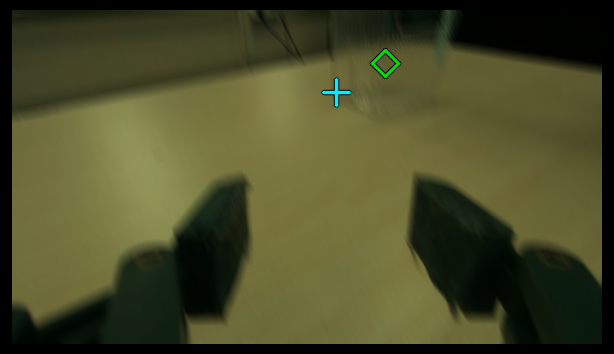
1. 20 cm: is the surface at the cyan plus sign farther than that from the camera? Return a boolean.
true
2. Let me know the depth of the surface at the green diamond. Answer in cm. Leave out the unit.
28.9
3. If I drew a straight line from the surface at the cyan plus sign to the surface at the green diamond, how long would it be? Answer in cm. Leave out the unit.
8.4
